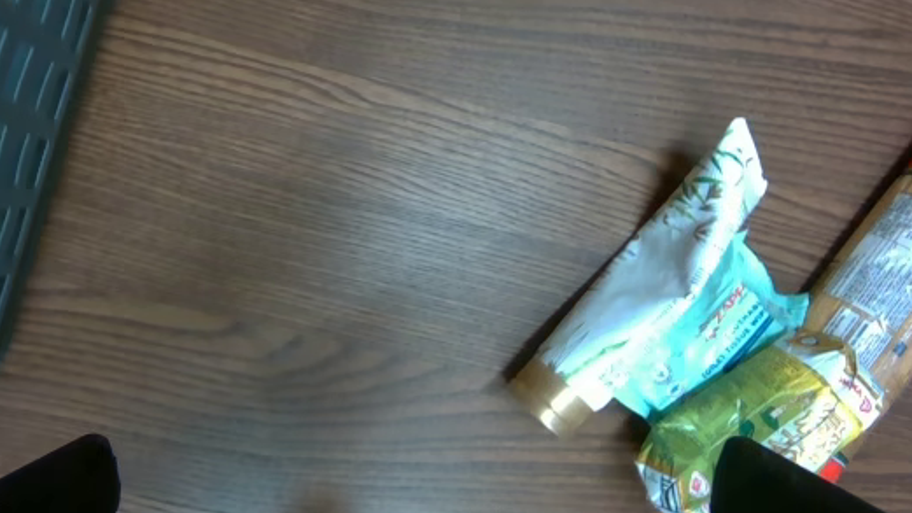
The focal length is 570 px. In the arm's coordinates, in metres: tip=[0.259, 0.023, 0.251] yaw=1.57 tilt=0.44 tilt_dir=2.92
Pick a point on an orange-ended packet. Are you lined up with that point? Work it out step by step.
Orange-ended packet: at (900, 265)
Going straight down, the gripper lands at: (361, 311)
Offset right in the image ≈ 0.333 m
Offset up in the image ≈ 0.034 m
Image right, in the arm's axes = (cos(yaw), sin(yaw)) = (cos(1.57), sin(1.57)) = (0.001, 1.000)
Image up, in the arm's axes = (-sin(yaw), cos(yaw)) = (-1.000, 0.001)
Move = offset right × image right + offset up × image up = 0.333 × (0.001, 1.000) + 0.034 × (-1.000, 0.001) = (-0.034, 0.333) m
Target = tip + move = (0.259, 0.023) + (-0.034, 0.333) = (0.225, 0.356) m
Distance to move = √((-0.034)² + 0.333²) = 0.335 m
Lined up (within 0.02 m)? 0.335 ≥ 0.02, so no
